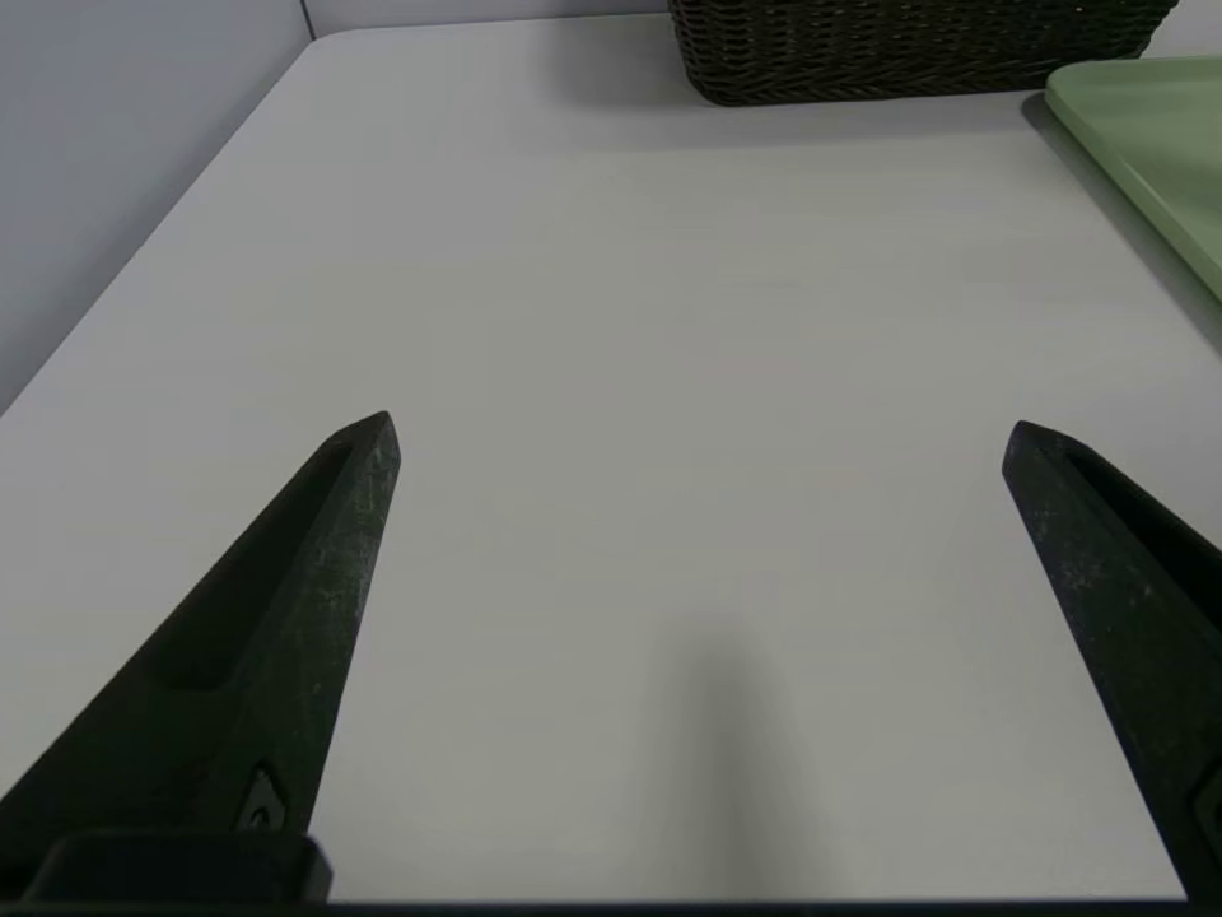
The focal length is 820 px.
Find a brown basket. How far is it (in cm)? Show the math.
Pixel: (769, 49)
Edges: (682, 52), (1138, 52)
Span in pixels = 1138 − 682 = 456 px
Actual span ≈ 23.5 cm
Depth = focal length × actual span ÷ span in pixels = 820 × 23.5 ÷ 456 = 42.3 cm
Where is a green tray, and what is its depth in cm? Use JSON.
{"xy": [1204, 129], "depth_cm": 38.1}
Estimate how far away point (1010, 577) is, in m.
0.211
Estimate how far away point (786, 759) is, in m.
0.180
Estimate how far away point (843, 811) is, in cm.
17.1
